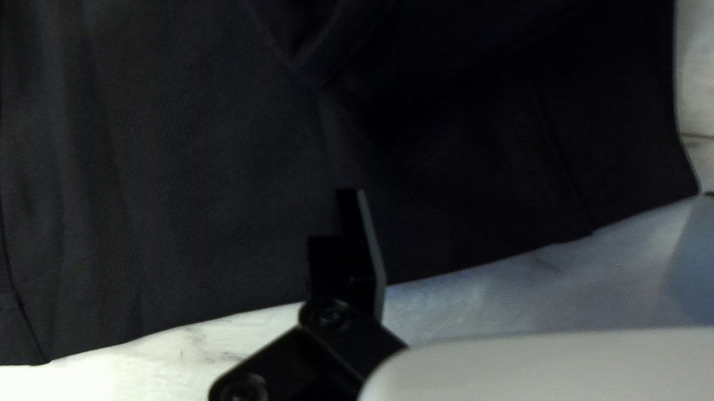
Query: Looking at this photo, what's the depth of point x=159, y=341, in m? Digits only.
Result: 0.222
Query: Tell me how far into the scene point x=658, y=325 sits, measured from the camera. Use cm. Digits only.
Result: 20.9
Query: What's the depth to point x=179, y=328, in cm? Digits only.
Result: 21.8
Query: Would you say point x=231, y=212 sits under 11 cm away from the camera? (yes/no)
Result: no
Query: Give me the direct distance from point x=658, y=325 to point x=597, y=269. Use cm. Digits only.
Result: 3.2
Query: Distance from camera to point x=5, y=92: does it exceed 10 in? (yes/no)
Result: no
